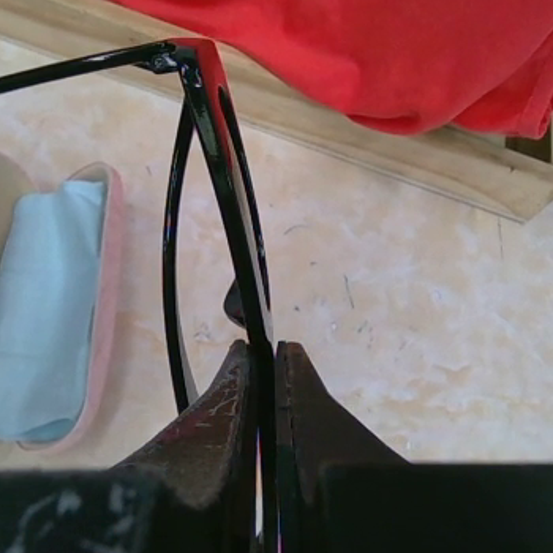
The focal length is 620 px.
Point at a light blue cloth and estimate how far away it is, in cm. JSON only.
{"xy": [26, 391], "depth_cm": 31.0}
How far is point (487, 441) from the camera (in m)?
0.385
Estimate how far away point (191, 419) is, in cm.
9.6
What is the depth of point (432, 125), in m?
0.351
